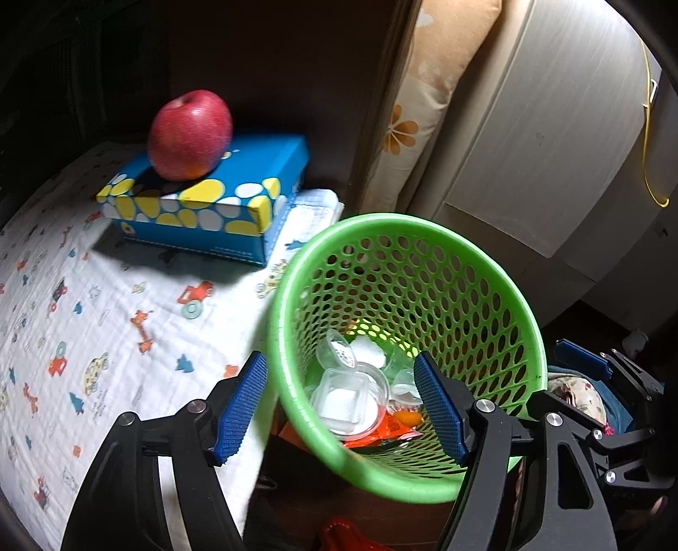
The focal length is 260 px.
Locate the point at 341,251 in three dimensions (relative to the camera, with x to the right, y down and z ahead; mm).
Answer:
(3, -36, 250)

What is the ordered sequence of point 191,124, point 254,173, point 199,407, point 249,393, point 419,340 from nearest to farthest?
point 199,407
point 249,393
point 191,124
point 254,173
point 419,340

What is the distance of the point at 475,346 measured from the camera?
0.999 ft

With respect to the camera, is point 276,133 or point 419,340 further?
point 419,340

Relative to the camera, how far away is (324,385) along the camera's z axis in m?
0.320

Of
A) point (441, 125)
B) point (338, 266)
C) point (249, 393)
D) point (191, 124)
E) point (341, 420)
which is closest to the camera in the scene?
point (249, 393)

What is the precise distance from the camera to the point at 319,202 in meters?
0.319

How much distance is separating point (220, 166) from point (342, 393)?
0.305 meters

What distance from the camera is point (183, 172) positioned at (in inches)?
7.22

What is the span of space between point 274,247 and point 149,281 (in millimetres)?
151

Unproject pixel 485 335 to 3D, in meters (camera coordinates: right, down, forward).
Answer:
(0.187, 0.060, 0.290)

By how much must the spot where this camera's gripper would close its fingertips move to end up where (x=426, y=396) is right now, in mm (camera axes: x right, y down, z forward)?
(36, 9, -35)

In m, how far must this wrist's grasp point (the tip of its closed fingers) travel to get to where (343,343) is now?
0.251

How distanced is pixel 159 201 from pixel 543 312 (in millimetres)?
1089

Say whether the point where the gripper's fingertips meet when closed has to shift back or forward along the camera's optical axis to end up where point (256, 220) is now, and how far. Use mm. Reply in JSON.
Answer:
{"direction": "forward", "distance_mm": 69}

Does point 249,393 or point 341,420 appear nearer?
point 249,393

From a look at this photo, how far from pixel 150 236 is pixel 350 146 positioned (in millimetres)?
263

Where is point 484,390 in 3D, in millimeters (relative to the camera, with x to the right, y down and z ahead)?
(180, 126, 266)

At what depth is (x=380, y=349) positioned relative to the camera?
1.340 ft

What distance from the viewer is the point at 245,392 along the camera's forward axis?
91 millimetres

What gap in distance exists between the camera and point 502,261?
0.623 metres

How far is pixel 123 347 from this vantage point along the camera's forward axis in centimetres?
18.7

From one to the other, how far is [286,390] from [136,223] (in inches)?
9.88

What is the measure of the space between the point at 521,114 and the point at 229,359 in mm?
607

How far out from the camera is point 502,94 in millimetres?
311

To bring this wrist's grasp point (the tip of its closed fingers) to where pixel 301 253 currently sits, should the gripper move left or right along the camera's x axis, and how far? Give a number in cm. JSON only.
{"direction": "left", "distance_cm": 2.9}

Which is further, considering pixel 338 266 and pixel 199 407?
pixel 338 266
